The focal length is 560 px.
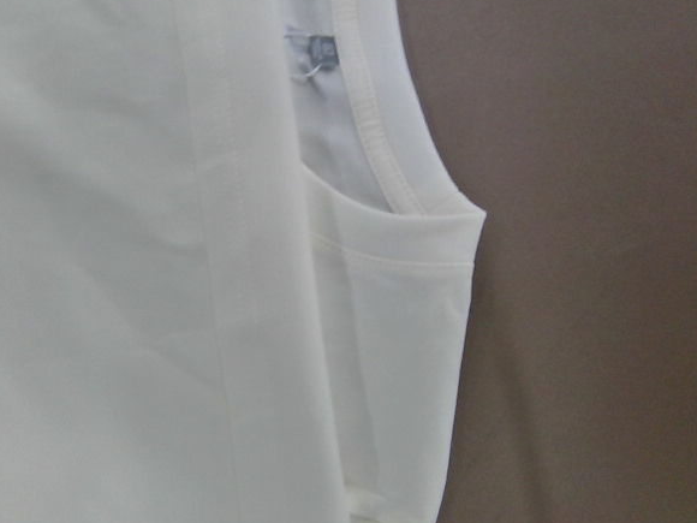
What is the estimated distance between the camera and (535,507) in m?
0.221

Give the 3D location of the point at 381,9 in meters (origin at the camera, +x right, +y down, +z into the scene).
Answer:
(0.014, -0.108, 0.238)

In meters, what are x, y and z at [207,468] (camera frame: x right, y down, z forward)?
(-0.057, 0.084, 0.225)

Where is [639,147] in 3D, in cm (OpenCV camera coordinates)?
(12.1, -4.8, 23.2)

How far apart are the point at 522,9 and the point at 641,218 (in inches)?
4.02

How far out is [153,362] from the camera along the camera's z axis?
0.753 feet

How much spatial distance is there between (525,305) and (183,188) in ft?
0.495

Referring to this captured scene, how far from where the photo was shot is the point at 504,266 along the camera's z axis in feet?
0.754

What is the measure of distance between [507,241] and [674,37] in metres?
0.113

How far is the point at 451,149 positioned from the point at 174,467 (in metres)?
0.174

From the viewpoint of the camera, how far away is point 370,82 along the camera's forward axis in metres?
0.236

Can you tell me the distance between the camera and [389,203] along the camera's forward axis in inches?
9.10

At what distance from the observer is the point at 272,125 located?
23.5cm

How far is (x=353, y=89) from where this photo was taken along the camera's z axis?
0.235 meters

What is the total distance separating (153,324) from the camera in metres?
0.231

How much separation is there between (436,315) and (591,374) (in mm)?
66

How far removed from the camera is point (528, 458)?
22.3 cm

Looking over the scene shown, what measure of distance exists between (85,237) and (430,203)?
146mm
